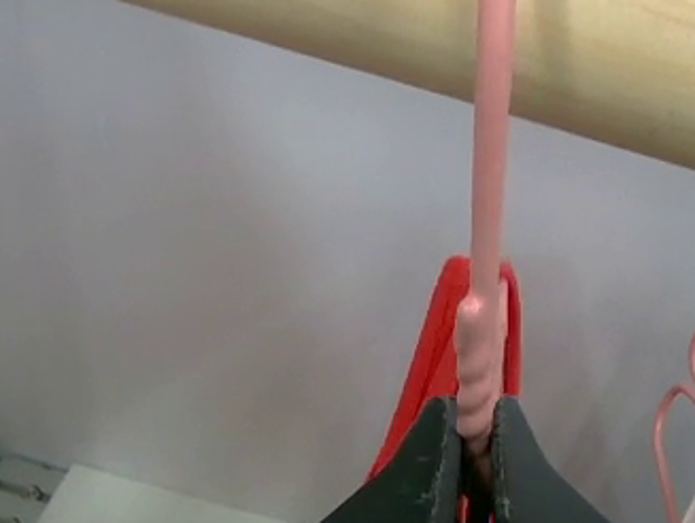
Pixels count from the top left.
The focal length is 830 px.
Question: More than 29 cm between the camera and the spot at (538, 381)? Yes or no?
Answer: Yes

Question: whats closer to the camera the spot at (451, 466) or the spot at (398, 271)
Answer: The spot at (451, 466)

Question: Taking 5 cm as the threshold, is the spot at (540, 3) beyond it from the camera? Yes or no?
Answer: Yes

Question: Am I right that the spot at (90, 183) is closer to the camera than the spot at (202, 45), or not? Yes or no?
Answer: No

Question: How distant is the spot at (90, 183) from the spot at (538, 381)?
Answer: 27.7 cm

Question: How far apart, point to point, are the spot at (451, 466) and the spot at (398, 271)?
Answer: 35.4 cm

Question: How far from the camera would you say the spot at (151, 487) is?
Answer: 67.5 cm

